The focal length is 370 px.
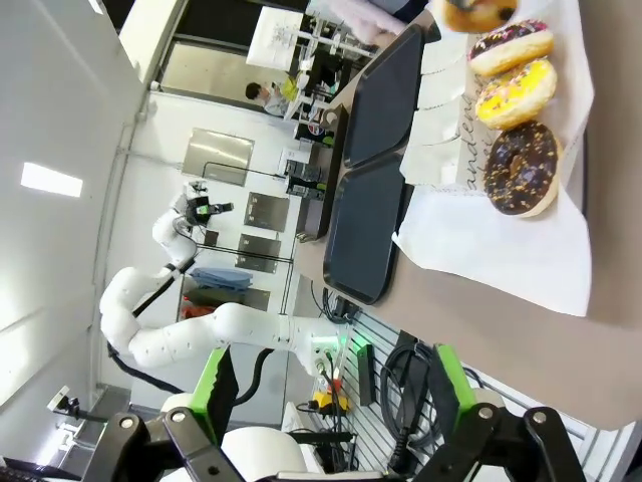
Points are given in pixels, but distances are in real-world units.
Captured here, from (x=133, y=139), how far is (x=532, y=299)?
2.144 metres

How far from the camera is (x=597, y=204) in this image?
0.220 meters

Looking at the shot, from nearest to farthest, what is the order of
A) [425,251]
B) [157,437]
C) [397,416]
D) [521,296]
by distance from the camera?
[157,437] < [521,296] < [425,251] < [397,416]

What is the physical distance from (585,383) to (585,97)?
219mm

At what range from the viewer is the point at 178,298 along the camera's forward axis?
63.97 inches

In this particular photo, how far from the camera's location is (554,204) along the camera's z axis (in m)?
0.246

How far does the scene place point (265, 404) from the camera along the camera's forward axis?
187.1 cm

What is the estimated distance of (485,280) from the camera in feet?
1.041

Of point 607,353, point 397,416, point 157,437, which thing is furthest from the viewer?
point 397,416

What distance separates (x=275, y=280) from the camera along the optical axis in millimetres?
1710

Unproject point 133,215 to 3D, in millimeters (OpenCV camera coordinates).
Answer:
(-1020, -208, 1879)

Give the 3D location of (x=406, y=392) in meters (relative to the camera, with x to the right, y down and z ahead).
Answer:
(0.151, 0.231, 0.564)

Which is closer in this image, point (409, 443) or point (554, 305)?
point (554, 305)

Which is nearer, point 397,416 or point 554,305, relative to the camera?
point 554,305

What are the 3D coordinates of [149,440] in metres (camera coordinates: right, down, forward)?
(-0.046, 0.052, 0.086)

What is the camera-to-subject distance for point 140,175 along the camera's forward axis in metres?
1.883

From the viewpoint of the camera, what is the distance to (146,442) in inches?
3.33

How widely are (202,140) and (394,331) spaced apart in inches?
67.21

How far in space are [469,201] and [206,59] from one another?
7.731 ft

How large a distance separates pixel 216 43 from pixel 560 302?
2.554 m

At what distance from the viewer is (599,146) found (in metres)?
0.218

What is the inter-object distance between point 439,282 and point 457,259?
0.055 metres

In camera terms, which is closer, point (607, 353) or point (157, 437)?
point (157, 437)
